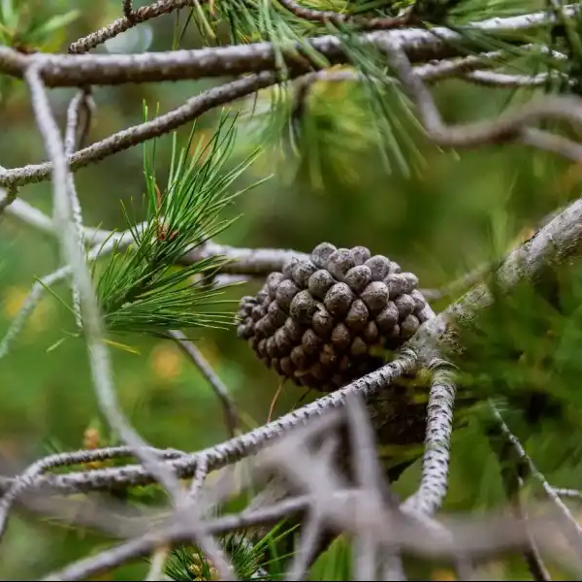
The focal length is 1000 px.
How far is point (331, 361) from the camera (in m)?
0.54
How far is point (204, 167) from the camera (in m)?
0.54
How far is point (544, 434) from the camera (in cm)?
47.4
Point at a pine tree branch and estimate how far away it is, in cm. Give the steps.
Location: (436, 441)
Endpoints: (428, 515), (445, 362)
Size in pixels = √((445 − 428)² + (515 − 362)²) = 154 px
Actual size ≈ 6.5 cm
Distance from the camera = focal length × actual size / size in pixels = 1000 × 6.5 / 154 = 42.2 cm
